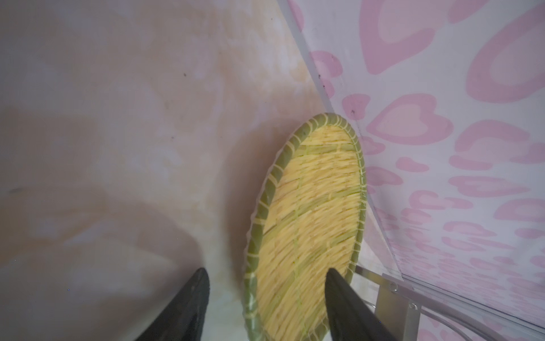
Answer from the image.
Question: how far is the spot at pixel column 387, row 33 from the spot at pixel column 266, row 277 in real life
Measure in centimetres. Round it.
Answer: 19 centimetres

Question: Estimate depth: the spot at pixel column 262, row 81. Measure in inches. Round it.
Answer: 5 inches

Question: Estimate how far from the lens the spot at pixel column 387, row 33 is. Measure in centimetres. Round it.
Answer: 15 centimetres

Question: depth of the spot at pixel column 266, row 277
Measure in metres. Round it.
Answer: 0.11 metres

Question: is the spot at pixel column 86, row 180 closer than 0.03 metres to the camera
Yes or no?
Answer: No

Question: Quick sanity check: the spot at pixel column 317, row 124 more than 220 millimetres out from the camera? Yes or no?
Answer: No

